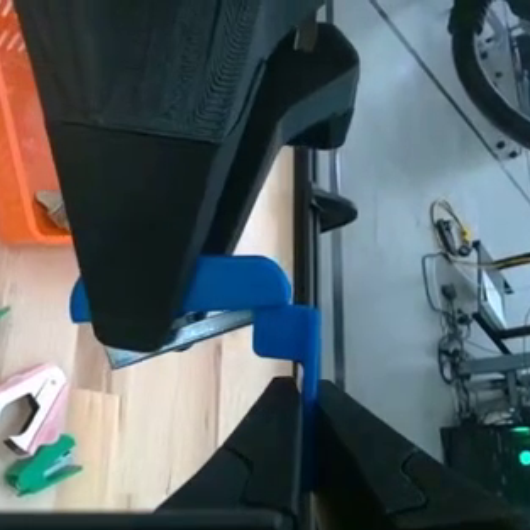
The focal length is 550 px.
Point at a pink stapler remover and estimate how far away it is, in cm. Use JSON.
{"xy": [38, 386], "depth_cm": 31.1}
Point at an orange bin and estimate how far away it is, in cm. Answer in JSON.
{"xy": [0, 83], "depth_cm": 28.3}
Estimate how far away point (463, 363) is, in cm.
305.4
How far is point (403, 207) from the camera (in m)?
3.00
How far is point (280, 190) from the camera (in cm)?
55.7
